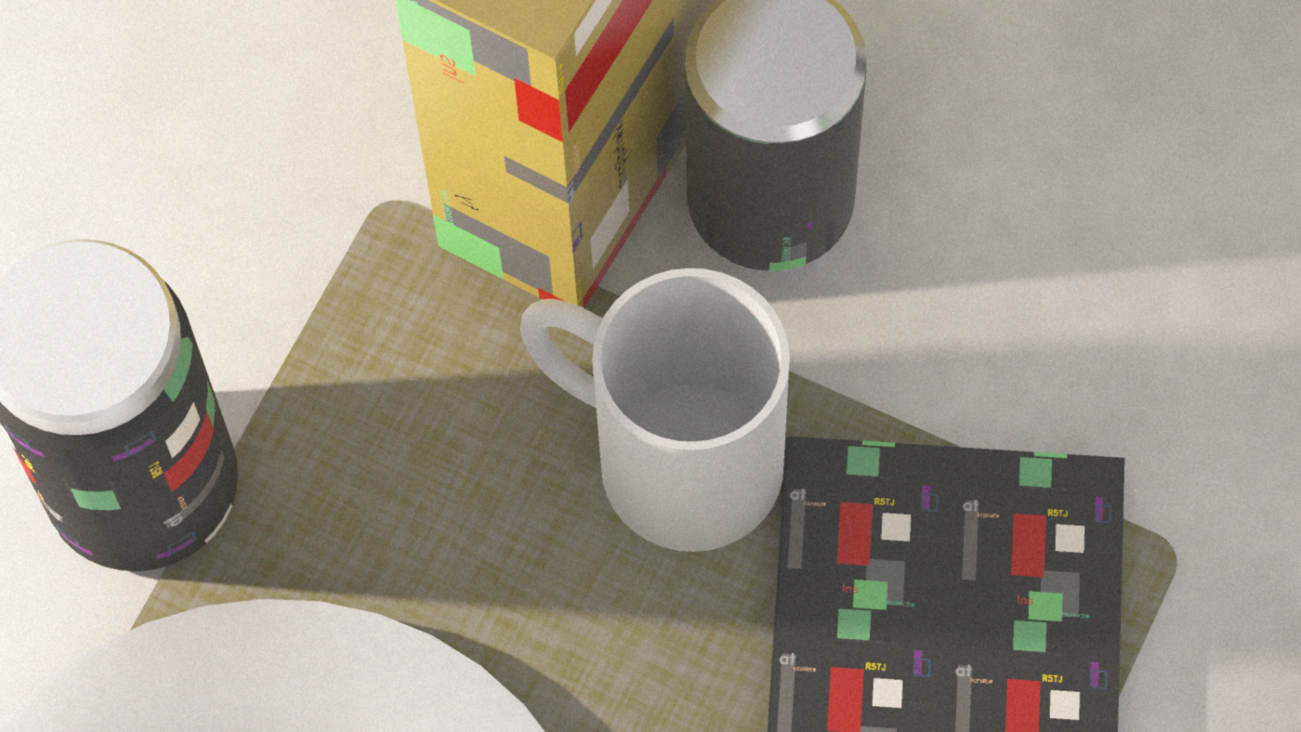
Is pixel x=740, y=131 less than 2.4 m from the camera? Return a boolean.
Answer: True
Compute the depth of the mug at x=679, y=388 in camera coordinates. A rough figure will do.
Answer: 1.3 m
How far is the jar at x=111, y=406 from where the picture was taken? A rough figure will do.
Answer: 1.2 m
